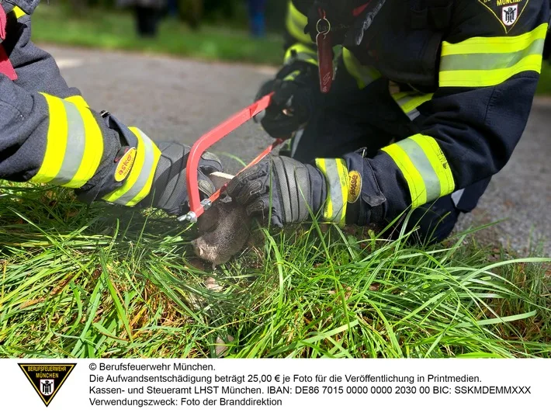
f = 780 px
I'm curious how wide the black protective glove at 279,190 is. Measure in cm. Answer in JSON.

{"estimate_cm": 10.5}

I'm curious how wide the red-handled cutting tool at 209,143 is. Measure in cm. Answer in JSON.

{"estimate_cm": 8.6}

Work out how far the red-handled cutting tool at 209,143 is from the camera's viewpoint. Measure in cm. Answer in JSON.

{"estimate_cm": 121.6}

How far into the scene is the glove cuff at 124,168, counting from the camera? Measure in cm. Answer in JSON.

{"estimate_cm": 115.7}

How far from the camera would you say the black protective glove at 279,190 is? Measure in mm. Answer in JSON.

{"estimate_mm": 1170}

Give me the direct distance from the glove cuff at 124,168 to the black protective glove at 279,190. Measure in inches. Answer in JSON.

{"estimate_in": 9.2}

